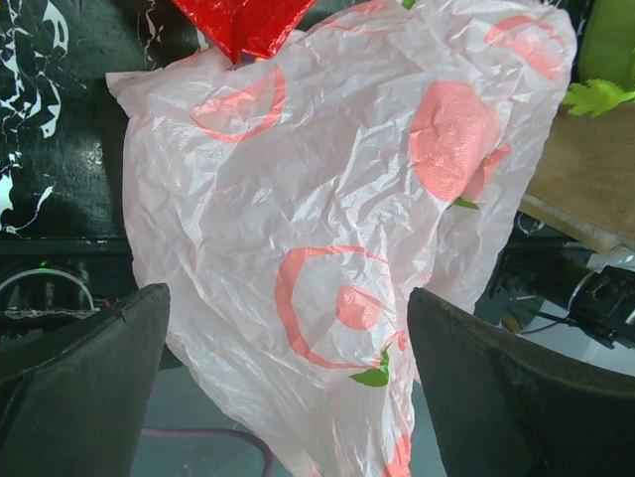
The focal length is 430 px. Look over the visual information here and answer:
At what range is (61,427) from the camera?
0.078 metres

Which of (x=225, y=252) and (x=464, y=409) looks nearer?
(x=464, y=409)

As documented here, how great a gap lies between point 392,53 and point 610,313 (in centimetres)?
43.6

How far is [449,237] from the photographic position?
368mm

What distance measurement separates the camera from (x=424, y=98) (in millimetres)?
221

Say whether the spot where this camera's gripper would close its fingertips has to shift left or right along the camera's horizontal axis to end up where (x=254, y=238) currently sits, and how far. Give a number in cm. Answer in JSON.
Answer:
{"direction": "left", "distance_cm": 2.0}

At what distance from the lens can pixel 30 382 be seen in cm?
6.8

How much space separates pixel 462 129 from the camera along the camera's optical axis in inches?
8.72

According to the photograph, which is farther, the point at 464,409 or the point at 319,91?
the point at 319,91

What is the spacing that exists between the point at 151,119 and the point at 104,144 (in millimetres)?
110

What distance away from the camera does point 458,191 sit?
0.721ft

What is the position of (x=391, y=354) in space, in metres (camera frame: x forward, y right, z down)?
(0.234, 0.040, 0.063)

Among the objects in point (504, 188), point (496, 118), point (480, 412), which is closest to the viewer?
point (480, 412)

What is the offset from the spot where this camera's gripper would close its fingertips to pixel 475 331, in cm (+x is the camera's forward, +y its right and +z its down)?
(-4.8, 4.8, 0.2)

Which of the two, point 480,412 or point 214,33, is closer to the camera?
point 480,412

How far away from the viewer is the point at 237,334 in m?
0.254

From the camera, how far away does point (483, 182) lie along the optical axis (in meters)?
0.335

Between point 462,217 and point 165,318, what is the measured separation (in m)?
0.275

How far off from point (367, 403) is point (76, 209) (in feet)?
0.763

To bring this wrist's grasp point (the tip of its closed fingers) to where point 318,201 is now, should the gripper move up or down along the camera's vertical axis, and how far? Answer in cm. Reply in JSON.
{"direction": "up", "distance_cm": 3.7}

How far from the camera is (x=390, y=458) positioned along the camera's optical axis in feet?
0.830

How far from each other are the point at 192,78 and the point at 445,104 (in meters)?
0.128

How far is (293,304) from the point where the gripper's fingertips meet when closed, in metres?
0.073

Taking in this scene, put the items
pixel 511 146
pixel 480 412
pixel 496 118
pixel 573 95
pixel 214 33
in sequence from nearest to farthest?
pixel 480 412, pixel 214 33, pixel 496 118, pixel 511 146, pixel 573 95

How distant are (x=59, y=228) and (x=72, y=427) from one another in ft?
0.818

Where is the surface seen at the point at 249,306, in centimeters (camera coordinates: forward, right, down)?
(23.3, -3.7, 3.7)

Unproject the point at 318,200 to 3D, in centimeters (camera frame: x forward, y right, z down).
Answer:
(20.8, 0.0, -1.8)
